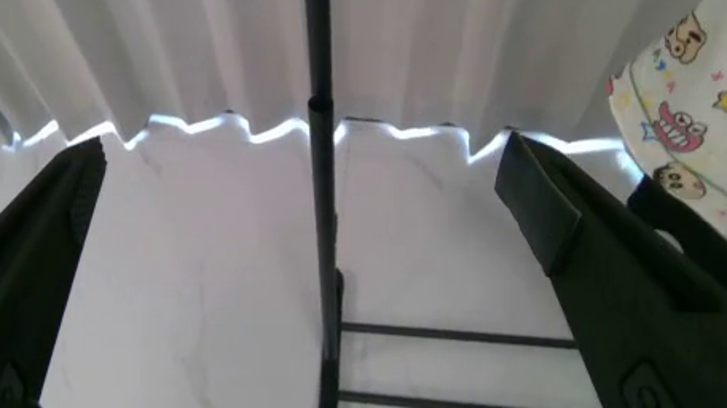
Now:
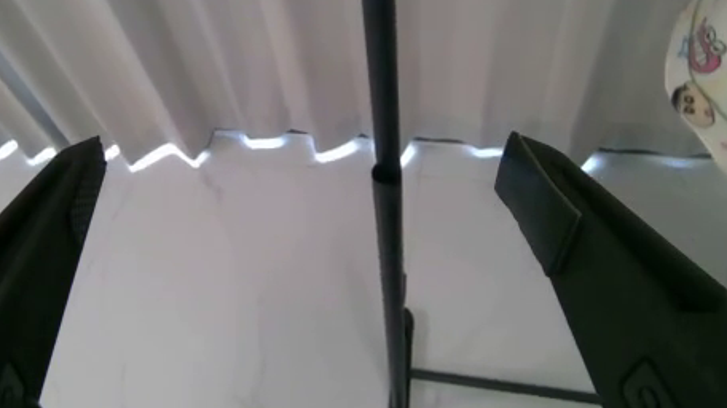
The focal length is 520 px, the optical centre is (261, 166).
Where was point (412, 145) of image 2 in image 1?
[343, 124]
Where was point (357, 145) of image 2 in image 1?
[291, 126]
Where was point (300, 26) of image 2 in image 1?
[239, 7]
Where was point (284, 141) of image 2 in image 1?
[220, 121]
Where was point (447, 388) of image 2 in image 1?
[374, 337]
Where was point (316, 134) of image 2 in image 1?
[251, 117]
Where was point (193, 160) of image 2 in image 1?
[131, 138]
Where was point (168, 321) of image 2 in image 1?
[109, 291]
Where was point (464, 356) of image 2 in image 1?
[388, 311]
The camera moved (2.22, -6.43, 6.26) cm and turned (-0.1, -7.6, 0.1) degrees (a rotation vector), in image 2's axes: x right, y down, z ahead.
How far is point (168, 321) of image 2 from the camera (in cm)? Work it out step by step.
Match in image 1: (109, 291)
Lens distortion: small
Corrected for the turn = (109, 291) rotated by (0.1, 7.6, -0.1) degrees = (182, 287)
Disparity in y = 287 − 321 = -34 px
Pixels from centre = 287 − 166 = 121 px
Depth = (focal length × move down − pixels from centre × move ahead) / disparity = (520 × (-6.43) − 121 × 6.26) / (-34) = (-3343.6 − 757.46) / (-34) = -4101.06 / (-34) = 120.6 cm
